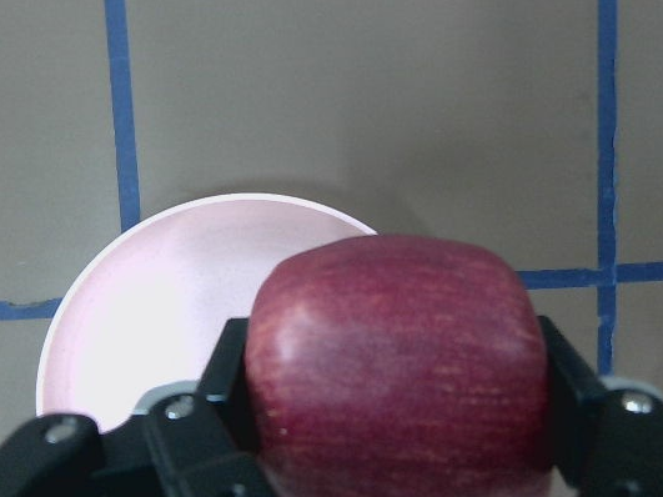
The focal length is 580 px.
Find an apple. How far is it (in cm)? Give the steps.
Pixel: (397, 370)
Opposite edges: (246, 370), (546, 370)
Apparent size = 546 - 246 = 300 px
Actual size ≈ 6.6 cm
Distance = focal length · actual size / apparent size = 580 · 6.6 / 300 = 12.8 cm
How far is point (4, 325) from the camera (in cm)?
29.4
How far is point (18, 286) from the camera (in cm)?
29.2
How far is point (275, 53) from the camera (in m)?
0.29
